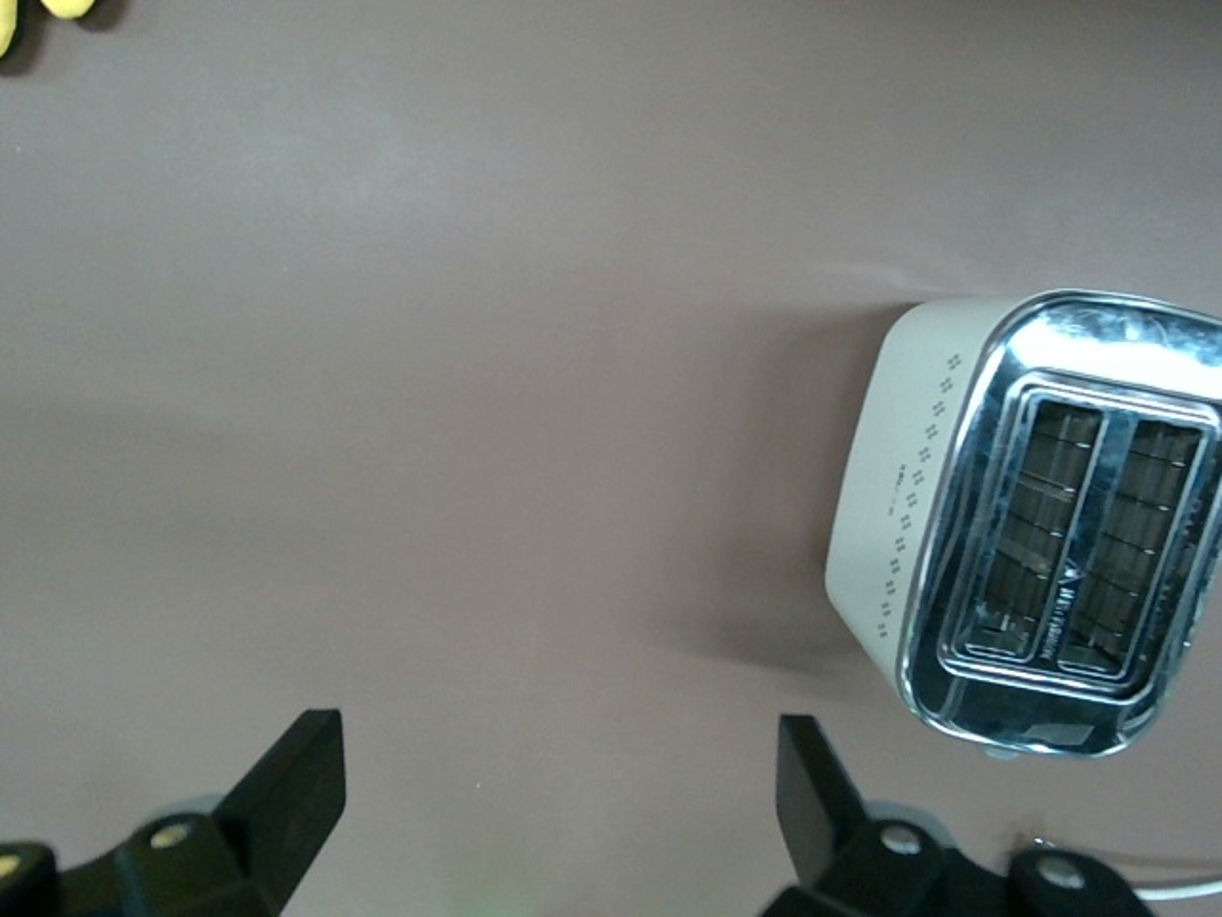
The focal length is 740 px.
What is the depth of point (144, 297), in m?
0.540
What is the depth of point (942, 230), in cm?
52.3
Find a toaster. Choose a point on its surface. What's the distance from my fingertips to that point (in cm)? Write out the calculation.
Where the fingertips would meet: pixel (567, 730), depth ≈ 16.4 cm
Toaster: pixel (1024, 549), depth ≈ 40.0 cm
Forward = object depth - fingertip depth = 40.0 - 16.4 = 23.6 cm
Right of the fingertips ≈ 23.4 cm
Down from the fingertips ≈ -1.2 cm
Distance = √(forward² + right² + down²) = √(23.6² + 23.4² + (-1.2)²) = 33.3 cm
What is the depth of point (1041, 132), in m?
0.510
